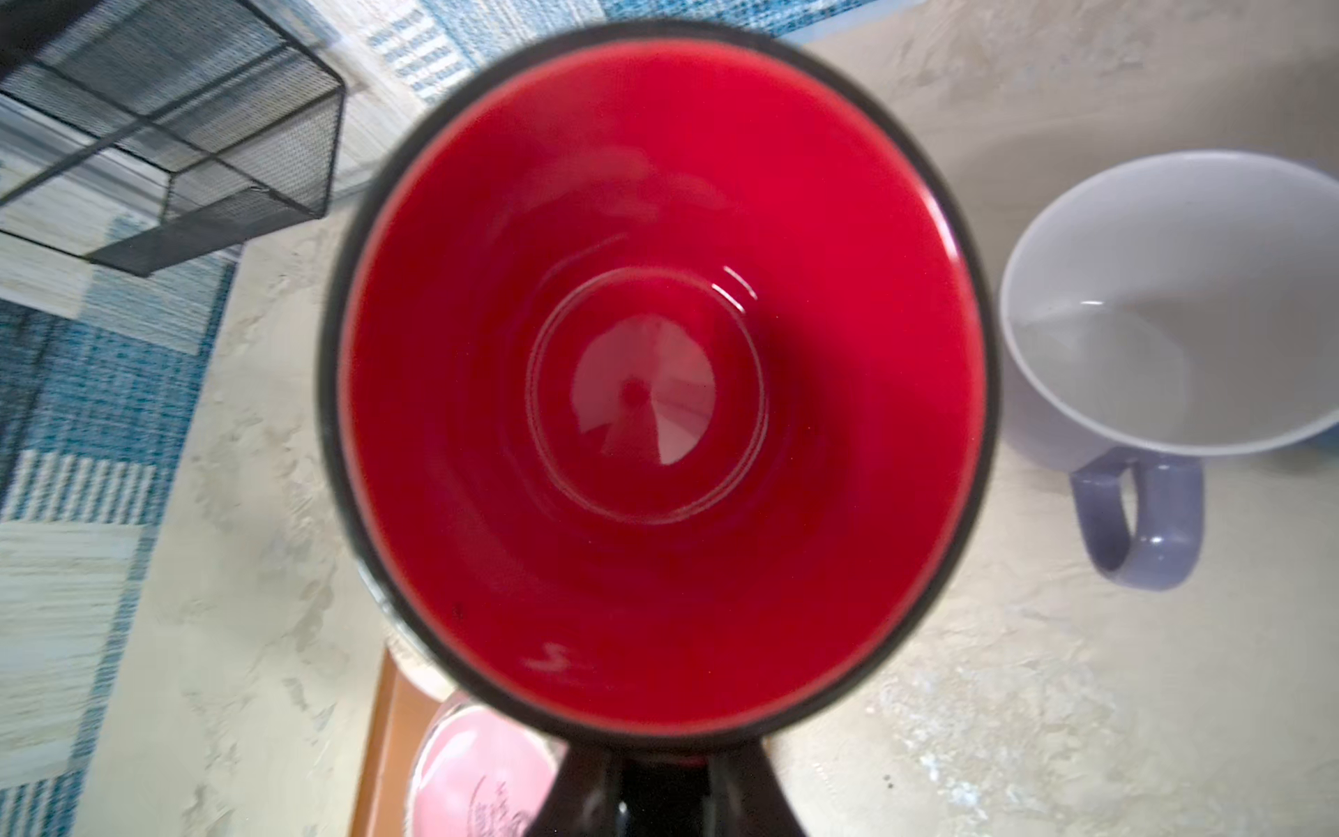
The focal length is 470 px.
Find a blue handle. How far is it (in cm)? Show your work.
Position in the image: (1151, 562)
Edge pixels: (1137, 449), (1137, 587)
Size in the image = 587 − 449 = 138 px
Physical size ≈ 4.2 cm
Distance from the camera = focal length × physical size / size in the image = 470 × 4.2 / 138 = 14.3 cm
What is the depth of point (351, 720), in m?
0.35
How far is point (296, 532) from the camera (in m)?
0.43
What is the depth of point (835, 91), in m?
0.06
